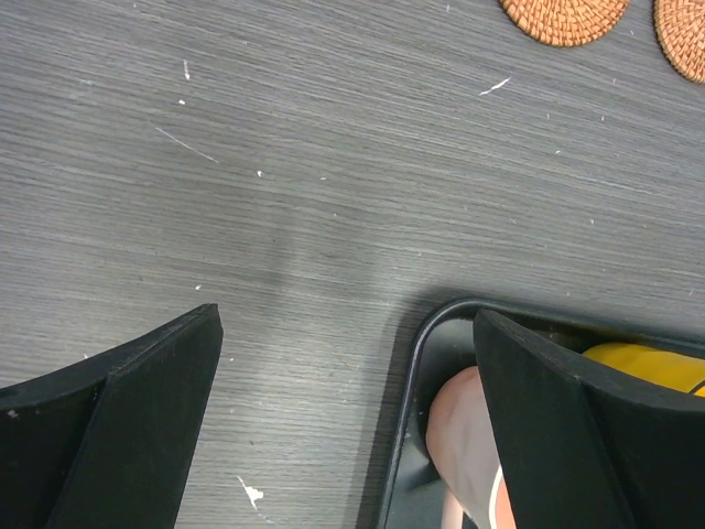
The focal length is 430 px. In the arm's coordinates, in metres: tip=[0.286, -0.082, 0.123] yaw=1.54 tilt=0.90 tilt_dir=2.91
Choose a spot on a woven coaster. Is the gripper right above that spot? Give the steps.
Woven coaster: pixel (559, 22)
Spot straight below the gripper: (303, 293)
Error right in the picture ≈ 0.163 m
Error up in the picture ≈ 0.176 m
Picture right, in the arm's axes = (cos(yaw), sin(yaw)) = (cos(1.54), sin(1.54)) = (0.031, 1.000)
Picture up, in the arm's axes = (-sin(yaw), cos(yaw)) = (-1.000, 0.031)
Move = error right × picture right + error up × picture up = 0.163 × (0.031, 1.000) + 0.176 × (-1.000, 0.031) = (-0.171, 0.168) m
Goal = tip + move = (0.286, -0.082) + (-0.171, 0.168) = (0.115, 0.086) m
Length of the move = √((-0.171)² + 0.168²) = 0.240 m
Lined up (within 0.02 m)? 0.240 ≥ 0.02, so no
